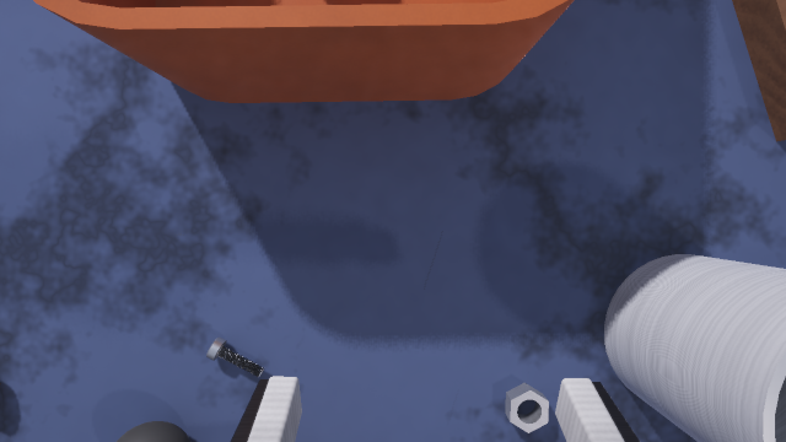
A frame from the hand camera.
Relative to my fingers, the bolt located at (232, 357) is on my left.
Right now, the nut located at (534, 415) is 10cm from the gripper tips.
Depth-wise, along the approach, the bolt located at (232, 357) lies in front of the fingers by 6cm.
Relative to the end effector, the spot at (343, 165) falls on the left.
